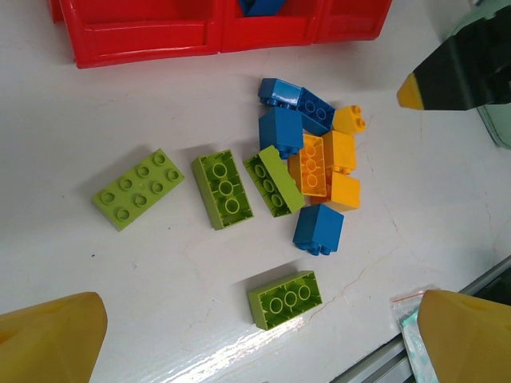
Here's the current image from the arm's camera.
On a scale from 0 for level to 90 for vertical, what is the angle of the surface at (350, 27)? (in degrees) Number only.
52
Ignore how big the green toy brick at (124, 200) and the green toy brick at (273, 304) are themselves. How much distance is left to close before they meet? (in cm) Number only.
10.9
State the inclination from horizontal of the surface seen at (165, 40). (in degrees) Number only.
50
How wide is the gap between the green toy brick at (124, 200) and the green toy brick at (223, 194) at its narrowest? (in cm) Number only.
1.6
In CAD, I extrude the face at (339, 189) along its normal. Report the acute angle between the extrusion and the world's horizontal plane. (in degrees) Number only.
89
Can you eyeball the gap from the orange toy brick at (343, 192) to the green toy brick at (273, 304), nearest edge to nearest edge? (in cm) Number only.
6.6
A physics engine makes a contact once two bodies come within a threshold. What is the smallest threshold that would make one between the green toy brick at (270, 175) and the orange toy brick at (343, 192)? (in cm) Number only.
3.1
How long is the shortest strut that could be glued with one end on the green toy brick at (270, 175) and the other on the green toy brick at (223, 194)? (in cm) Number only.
2.0
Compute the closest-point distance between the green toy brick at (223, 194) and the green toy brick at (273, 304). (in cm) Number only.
5.8
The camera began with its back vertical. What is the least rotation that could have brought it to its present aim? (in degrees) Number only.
59
